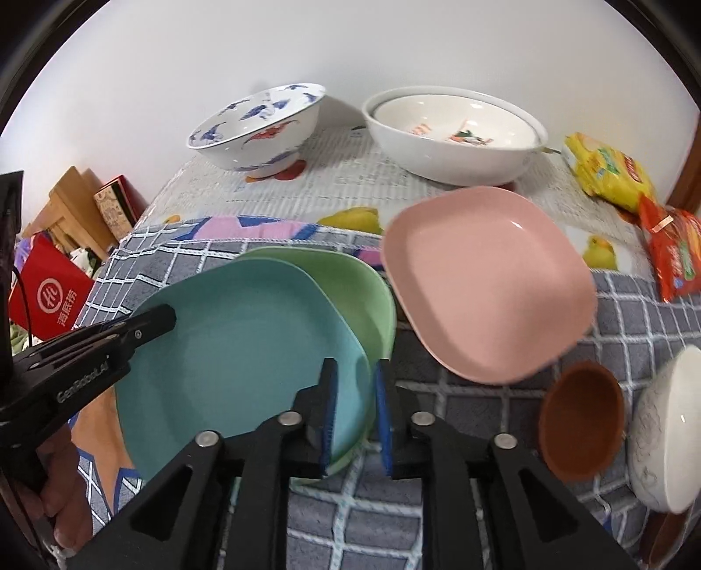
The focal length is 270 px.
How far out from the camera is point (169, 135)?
1.216 ft

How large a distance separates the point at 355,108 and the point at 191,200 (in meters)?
0.267

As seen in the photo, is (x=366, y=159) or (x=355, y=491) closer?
(x=355, y=491)

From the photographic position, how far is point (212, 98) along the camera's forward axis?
31.3cm

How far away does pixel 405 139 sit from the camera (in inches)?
7.46

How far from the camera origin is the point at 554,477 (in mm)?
45

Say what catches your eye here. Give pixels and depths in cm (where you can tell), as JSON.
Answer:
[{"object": "teal plate", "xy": [246, 351], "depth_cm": 16.0}, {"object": "small brown bowl", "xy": [578, 421]}, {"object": "red bag", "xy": [48, 293]}, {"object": "pink plate", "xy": [482, 280], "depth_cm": 17.6}, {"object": "green plate", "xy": [355, 284], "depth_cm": 16.8}, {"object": "white bowl", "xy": [666, 430]}]

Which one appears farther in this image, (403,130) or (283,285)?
(403,130)

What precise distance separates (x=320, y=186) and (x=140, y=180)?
57.0 centimetres

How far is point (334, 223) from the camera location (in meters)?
0.222

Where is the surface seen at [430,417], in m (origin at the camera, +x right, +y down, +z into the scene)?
(0.023, 0.037, 0.076)

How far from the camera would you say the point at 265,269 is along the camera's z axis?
0.165 meters

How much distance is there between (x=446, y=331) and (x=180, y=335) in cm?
17.8

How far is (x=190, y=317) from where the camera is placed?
162mm

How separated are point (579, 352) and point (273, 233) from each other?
26.2 cm

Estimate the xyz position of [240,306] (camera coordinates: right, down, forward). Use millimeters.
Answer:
(-77, 5, 169)

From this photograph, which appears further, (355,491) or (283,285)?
(283,285)

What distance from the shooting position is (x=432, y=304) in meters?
0.168
